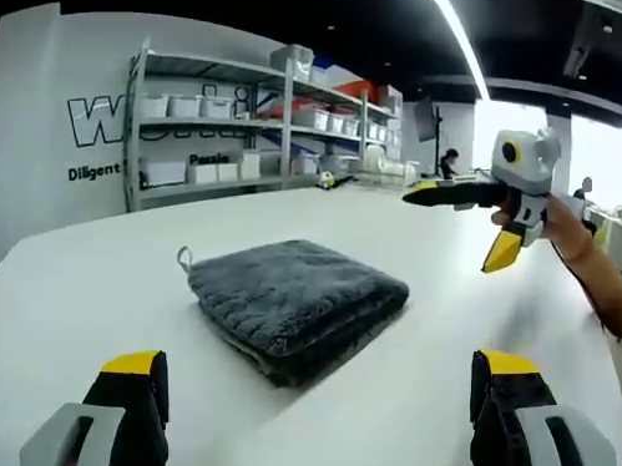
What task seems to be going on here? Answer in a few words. Folding a towel
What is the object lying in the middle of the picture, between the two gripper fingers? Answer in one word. Towel
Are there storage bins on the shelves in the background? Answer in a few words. Yes, there are several.
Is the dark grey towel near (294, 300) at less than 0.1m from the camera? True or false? false
